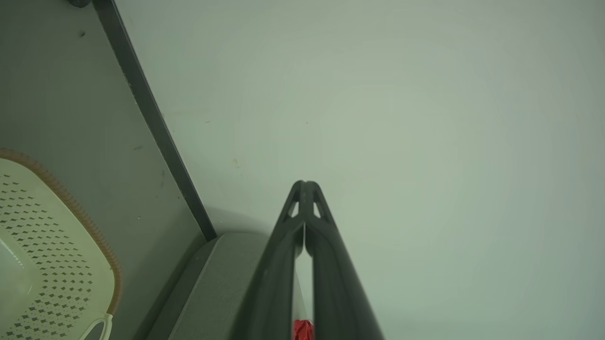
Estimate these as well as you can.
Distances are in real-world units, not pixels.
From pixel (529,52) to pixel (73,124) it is 0.90 meters.
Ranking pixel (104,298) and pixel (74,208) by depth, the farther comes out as pixel (104,298).
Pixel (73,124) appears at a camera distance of 0.41 meters.
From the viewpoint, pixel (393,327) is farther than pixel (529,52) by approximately 0.68 meters.
